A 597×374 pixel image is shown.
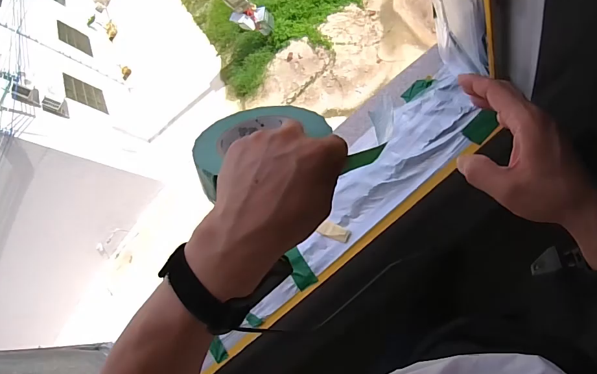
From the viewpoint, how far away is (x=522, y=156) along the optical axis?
0.251m

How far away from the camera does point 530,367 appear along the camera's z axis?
319 mm

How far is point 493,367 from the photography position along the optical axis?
33.4cm

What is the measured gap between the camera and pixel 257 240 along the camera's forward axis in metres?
0.264

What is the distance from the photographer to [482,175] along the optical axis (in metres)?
0.265

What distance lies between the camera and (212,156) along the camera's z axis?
0.352 meters

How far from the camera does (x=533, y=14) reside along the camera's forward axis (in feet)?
1.175

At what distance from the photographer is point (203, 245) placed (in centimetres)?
26.8
